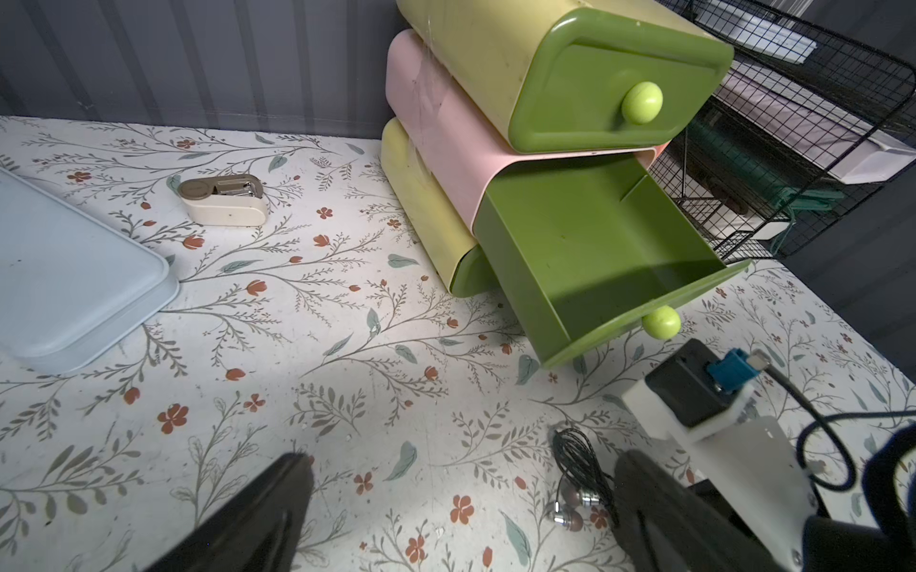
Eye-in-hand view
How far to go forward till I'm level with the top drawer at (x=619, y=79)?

17.2 cm

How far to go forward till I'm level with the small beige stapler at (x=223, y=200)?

23.0 cm

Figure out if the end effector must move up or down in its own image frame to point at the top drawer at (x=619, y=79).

up

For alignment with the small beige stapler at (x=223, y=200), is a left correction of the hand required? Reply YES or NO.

YES

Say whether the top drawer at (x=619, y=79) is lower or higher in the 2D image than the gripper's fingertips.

higher

